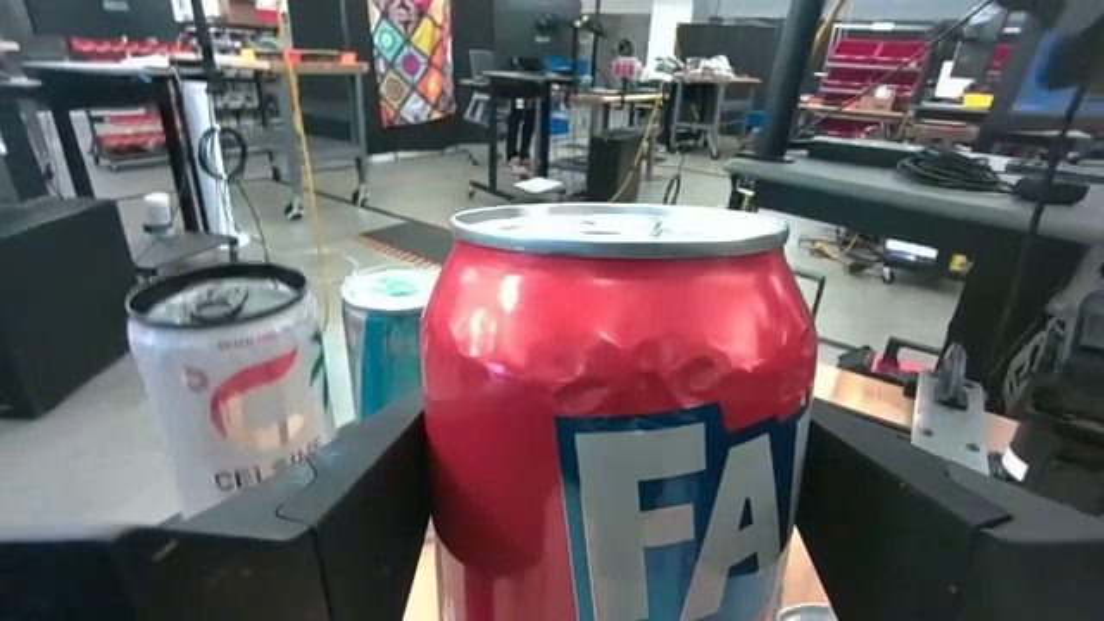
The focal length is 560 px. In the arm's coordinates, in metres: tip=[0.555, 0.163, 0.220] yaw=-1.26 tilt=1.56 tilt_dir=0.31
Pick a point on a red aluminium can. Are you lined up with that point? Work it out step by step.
Red aluminium can: pixel (618, 335)
Spot straight below the gripper: (608, 413)
Offset right in the picture ≈ -0.006 m
Offset up in the picture ≈ -0.035 m, after correcting for the viewing angle (in raw pixels, the point is above the landing spot)
Picture right, in the arm's axes = (cos(yaw), sin(yaw)) = (cos(-1.26), sin(-1.26)) = (0.306, -0.952)
Picture up, in the arm's axes = (-sin(yaw), cos(yaw)) = (0.952, 0.306)
Move = offset right * picture right + offset up * picture up = -0.006 * (0.306, -0.952) + (-0.035) * (0.952, 0.306) = (-0.035, -0.005) m
Goal = tip + move = (0.555, 0.163) + (-0.035, -0.005) = (0.520, 0.158) m
Distance to move = sqrt((-0.035)^2 + (-0.005)^2) = 0.035 m
Lined up (within 0.02 m)? 0.035 >= 0.02, so no
